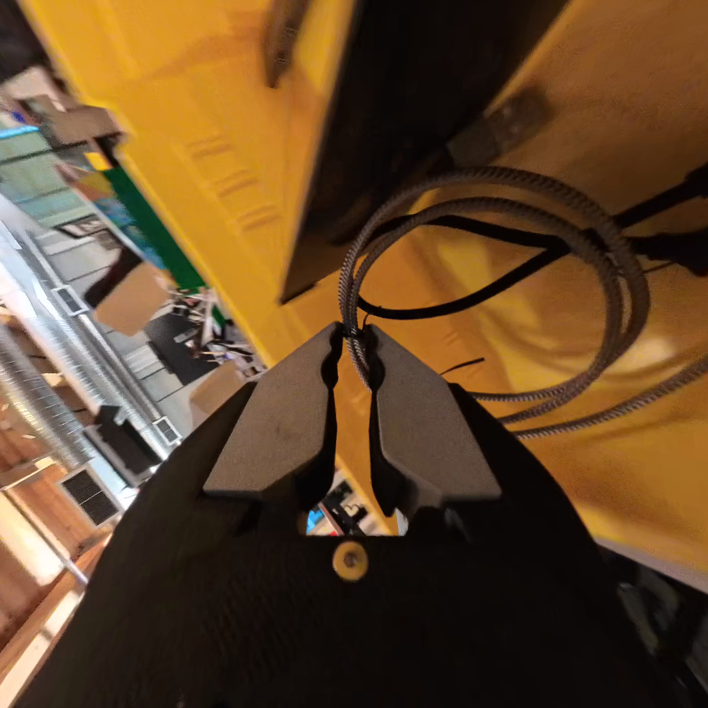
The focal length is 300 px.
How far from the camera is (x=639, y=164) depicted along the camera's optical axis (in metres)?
0.082

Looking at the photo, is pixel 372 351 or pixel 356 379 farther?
pixel 356 379

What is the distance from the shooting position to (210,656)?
1.59 inches

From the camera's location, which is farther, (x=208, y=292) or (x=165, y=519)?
(x=208, y=292)

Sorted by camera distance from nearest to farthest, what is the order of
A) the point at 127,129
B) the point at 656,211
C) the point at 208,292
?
1. the point at 656,211
2. the point at 127,129
3. the point at 208,292

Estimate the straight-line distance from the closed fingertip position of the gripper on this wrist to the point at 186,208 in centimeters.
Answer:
10.4

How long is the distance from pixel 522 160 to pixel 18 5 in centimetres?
246.1

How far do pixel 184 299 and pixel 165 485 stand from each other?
1.180 metres

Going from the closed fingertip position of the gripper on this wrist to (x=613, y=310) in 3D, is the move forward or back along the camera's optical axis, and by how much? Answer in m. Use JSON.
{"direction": "back", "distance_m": 0.061}

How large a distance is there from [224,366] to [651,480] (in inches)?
52.57

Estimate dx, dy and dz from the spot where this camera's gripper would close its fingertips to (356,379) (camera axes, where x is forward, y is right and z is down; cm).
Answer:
(0.7, 0.2, 2.8)

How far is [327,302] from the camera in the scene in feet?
0.522

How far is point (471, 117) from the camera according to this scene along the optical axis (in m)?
0.097

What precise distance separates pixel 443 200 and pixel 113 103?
0.559 feet

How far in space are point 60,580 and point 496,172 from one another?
4953mm

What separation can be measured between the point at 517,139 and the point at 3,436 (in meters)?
5.503

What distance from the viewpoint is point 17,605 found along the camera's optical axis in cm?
268.3

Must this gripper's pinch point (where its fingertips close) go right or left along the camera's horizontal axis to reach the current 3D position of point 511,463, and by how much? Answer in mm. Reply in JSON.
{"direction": "right", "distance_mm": 38}

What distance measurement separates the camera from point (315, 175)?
72 mm

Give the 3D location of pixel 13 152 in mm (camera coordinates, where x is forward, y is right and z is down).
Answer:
(4748, -5449, -3221)

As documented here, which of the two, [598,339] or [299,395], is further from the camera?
[598,339]

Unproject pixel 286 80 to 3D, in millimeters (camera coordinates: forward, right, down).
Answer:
(168, -38, -154)

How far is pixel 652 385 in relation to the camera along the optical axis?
111 millimetres

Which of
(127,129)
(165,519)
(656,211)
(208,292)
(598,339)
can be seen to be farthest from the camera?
(208,292)

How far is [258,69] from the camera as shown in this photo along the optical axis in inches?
6.67

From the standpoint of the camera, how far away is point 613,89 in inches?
3.06

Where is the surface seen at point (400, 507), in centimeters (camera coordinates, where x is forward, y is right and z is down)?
(7.4, 1.1, 3.8)
